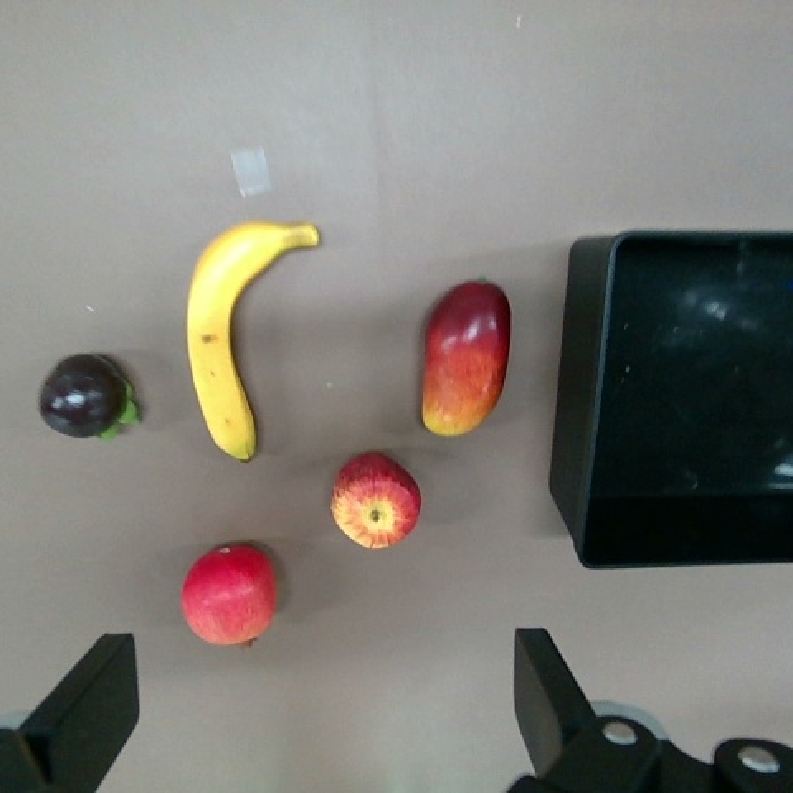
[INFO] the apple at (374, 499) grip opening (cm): 7
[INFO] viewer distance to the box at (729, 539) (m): 0.49
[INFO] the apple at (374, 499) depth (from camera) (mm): 482
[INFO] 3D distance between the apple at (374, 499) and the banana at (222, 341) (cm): 16
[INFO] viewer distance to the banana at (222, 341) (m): 0.47
